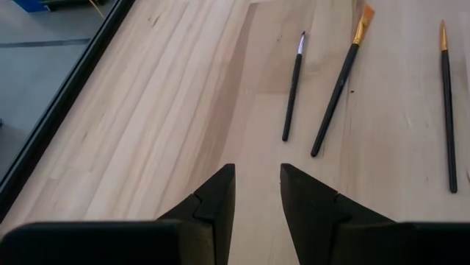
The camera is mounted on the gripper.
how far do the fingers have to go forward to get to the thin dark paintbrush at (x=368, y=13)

About 0.197 metres.

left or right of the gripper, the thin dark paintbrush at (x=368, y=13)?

Right.

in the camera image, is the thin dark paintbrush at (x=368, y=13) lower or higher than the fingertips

Higher.

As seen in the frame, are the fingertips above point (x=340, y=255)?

Yes.

